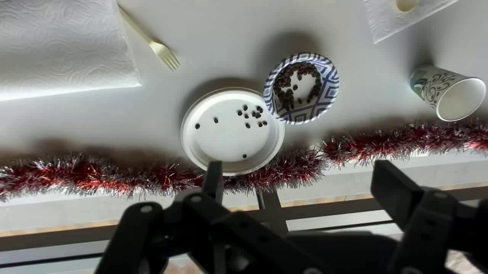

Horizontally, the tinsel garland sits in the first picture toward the left.
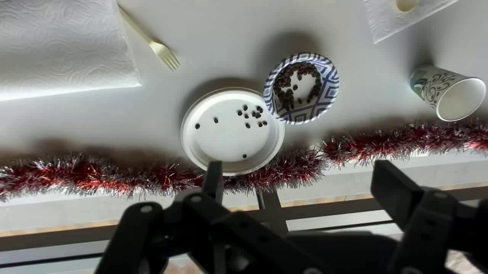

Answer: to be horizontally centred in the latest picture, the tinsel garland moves right.
